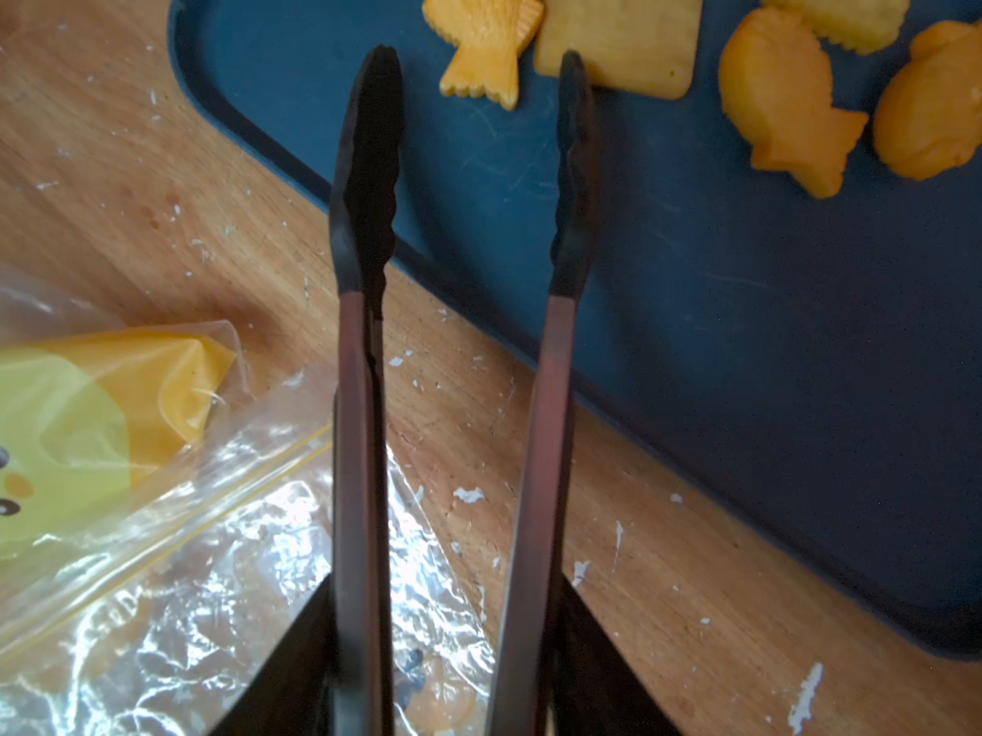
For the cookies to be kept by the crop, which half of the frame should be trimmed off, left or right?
left
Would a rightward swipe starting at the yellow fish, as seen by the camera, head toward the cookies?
yes
